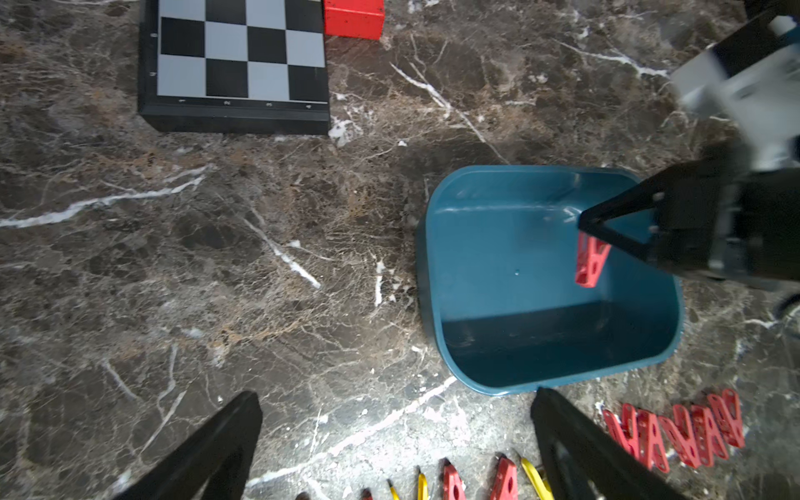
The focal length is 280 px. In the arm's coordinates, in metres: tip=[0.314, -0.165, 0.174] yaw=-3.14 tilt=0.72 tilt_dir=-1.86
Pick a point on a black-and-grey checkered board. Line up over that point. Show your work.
Black-and-grey checkered board: at (237, 49)
Going straight down, the gripper lands at: (349, 343)
Gap right in the image ≈ -0.103 m
Gap up in the image ≈ 0.227 m
Image right, in the arm's axes = (cos(yaw), sin(yaw)) = (cos(-3.14), sin(-3.14)) = (-1.000, -0.002)
Image up, in the arm's axes = (-sin(yaw), cos(yaw)) = (0.002, -1.000)
Move = gap right * image right + gap up * image up = -0.103 * (-1.000, -0.002) + 0.227 * (0.002, -1.000) = (0.103, -0.227) m
Goal = tip + move = (0.314, -0.165) + (0.103, -0.227) = (0.417, -0.392) m
Distance to move = sqrt(0.103^2 + (-0.227)^2) = 0.249 m
Lined up already (within 0.02 m)? 0.249 >= 0.02, so no
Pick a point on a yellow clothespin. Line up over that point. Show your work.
Yellow clothespin: at (529, 471)
Going straight down, the gripper lands at: (349, 343)
Gap right in the image ≈ 0.164 m
Gap up in the image ≈ -0.107 m
Image right, in the arm's axes = (cos(yaw), sin(yaw)) = (cos(-3.14), sin(-3.14)) = (-1.000, -0.002)
Image up, in the arm's axes = (-sin(yaw), cos(yaw)) = (0.002, -1.000)
Move = gap right * image right + gap up * image up = 0.164 * (-1.000, -0.002) + (-0.107) * (0.002, -1.000) = (-0.164, 0.107) m
Goal = tip + move = (0.314, -0.165) + (-0.164, 0.107) = (0.150, -0.058) m
Distance to move = sqrt((-0.164)^2 + 0.107^2) = 0.196 m
Lined up already (within 0.02 m)? 0.196 >= 0.02, so no
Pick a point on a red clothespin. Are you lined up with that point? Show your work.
Red clothespin: at (593, 248)
Going straight down, the gripper lands at: (349, 343)
Gap right in the image ≈ 0.201 m
Gap up in the image ≈ 0.075 m
Image right, in the arm's axes = (cos(yaw), sin(yaw)) = (cos(-3.14), sin(-3.14)) = (-1.000, -0.002)
Image up, in the arm's axes = (-sin(yaw), cos(yaw)) = (0.002, -1.000)
Move = gap right * image right + gap up * image up = 0.201 * (-1.000, -0.002) + 0.075 * (0.002, -1.000) = (-0.201, -0.075) m
Goal = tip + move = (0.314, -0.165) + (-0.201, -0.075) = (0.113, -0.240) m
Distance to move = sqrt((-0.201)^2 + (-0.075)^2) = 0.215 m
Lined up (within 0.02 m)? 0.215 >= 0.02, so no
